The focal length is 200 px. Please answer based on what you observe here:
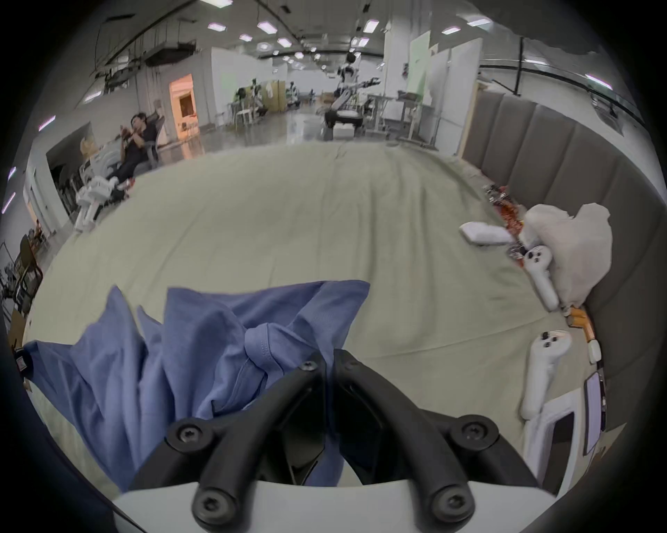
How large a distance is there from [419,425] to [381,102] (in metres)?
4.167

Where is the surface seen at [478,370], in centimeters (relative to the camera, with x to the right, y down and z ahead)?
(16.1, 11.5, 16.1)

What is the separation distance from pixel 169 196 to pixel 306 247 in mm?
485

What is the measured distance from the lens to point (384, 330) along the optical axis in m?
0.196

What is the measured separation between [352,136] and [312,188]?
2926 mm

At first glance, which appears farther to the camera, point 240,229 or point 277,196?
point 277,196

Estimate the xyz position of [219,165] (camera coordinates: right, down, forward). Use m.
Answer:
(-0.388, -0.347, 0.540)

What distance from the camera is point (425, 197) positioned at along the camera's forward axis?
14.77 inches

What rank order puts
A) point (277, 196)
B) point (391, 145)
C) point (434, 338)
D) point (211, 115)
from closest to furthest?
point (434, 338) → point (277, 196) → point (391, 145) → point (211, 115)

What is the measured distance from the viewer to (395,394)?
2.43 inches

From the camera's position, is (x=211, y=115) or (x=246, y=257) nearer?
(x=246, y=257)

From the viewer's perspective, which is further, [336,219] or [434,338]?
[336,219]

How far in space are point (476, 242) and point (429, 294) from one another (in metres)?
0.161

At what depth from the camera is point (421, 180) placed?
0.436m

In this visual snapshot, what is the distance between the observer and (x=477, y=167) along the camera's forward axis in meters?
0.574

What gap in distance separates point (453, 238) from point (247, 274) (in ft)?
1.068

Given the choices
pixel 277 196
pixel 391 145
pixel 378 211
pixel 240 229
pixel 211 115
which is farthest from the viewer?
pixel 211 115

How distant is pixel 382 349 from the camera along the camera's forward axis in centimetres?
18.3

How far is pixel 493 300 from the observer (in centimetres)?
21.8

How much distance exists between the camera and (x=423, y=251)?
0.273m

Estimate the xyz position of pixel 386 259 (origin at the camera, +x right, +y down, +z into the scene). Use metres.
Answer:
(0.072, -0.011, 0.262)

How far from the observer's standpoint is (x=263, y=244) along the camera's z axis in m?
0.277
